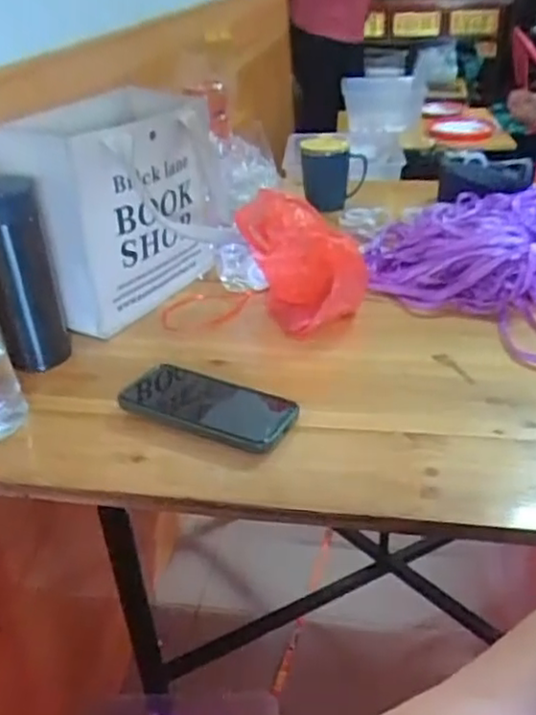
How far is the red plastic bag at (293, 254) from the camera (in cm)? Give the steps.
Edge pixels: (266, 189), (319, 329)
True span ≈ 17.1 cm
Span in the image = sqrt((319 - 266)^2 + (329 - 189)^2) = 150 px
Focal length ≈ 680 px
Depth = focal length * true span / span in the image = 680 * 17.1 / 150 = 77.5 cm
